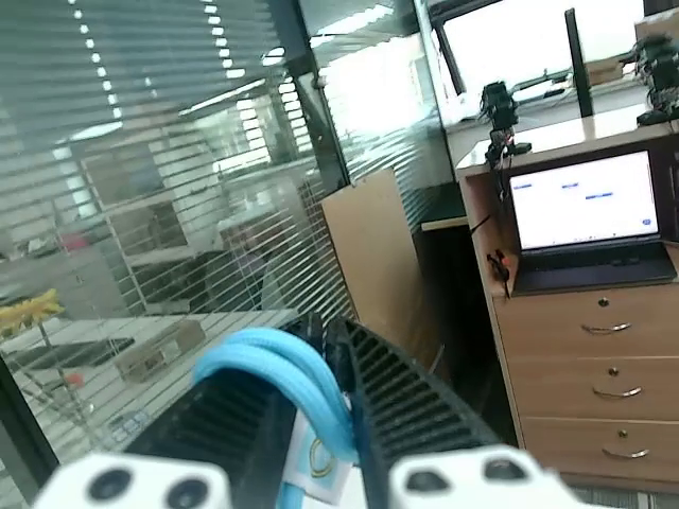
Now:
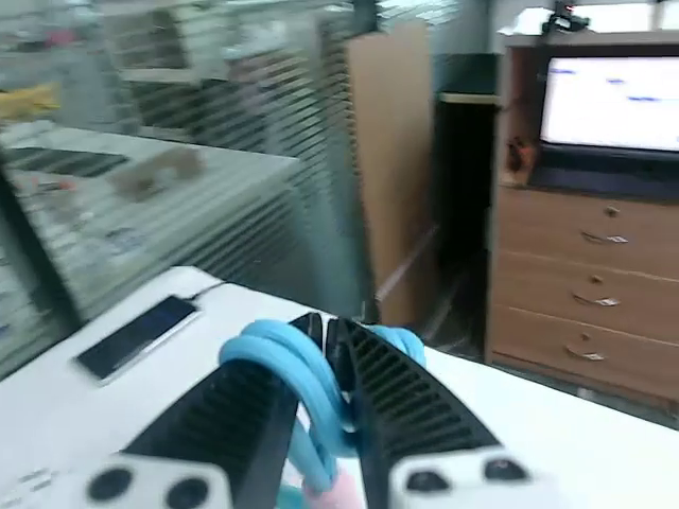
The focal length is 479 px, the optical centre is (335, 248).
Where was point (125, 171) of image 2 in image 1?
[131, 353]
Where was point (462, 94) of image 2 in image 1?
[438, 221]
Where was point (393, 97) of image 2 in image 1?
[374, 234]
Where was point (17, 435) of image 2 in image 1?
out of view
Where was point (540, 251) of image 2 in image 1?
[550, 353]
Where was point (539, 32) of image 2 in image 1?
[485, 161]
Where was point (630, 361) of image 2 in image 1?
[676, 451]
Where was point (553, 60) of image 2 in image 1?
[512, 179]
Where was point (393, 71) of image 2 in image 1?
[369, 213]
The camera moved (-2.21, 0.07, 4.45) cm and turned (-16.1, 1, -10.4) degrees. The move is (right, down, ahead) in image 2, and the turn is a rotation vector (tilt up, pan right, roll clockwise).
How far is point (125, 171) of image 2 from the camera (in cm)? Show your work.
Same point in image 1: (131, 353)
Lens distortion: small
Corrected for the turn = (131, 353) rotated by (16.1, -1, 10.4) degrees = (120, 179)
Shift in y = 179 − 171 = 8 px, too small to triangulate
Depth by eye ≈ 72.9 cm
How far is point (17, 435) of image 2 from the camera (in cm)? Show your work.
Same point in image 1: out of view, so can't triangulate
Depth by eye ≈ 52.1 cm
